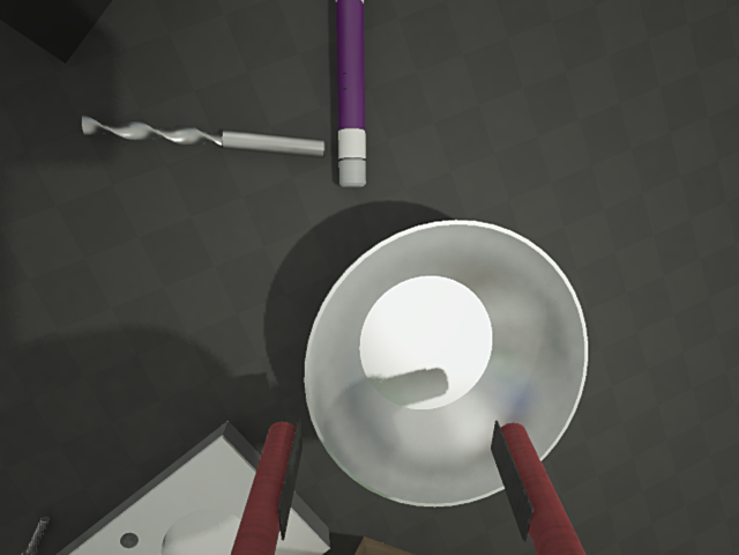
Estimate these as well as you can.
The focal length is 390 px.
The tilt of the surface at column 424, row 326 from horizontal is 0 degrees.
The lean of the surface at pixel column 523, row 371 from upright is 44 degrees.
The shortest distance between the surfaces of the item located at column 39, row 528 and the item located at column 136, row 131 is 5.7 inches.
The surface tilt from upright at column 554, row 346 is 29 degrees.
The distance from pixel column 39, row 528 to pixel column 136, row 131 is 6.0 inches.
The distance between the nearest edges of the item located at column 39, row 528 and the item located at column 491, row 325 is 4.5 inches.
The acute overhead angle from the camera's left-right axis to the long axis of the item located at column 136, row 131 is 4 degrees.
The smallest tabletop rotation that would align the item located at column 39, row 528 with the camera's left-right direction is 63 degrees.
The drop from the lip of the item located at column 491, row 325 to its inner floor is 1.2 inches.
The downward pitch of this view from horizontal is 78 degrees.
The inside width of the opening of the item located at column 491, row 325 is 3.9 inches.
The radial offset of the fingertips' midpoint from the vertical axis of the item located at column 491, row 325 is 1.2 inches.
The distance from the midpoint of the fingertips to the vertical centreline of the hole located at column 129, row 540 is 4.2 inches.
